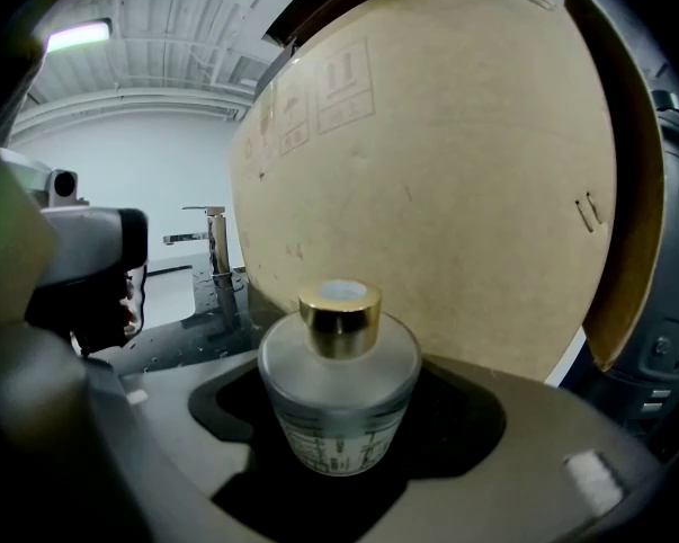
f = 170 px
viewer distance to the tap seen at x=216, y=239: 354 millimetres
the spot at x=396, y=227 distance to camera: 96 millimetres
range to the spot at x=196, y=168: 1592 millimetres
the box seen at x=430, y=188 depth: 77 millimetres
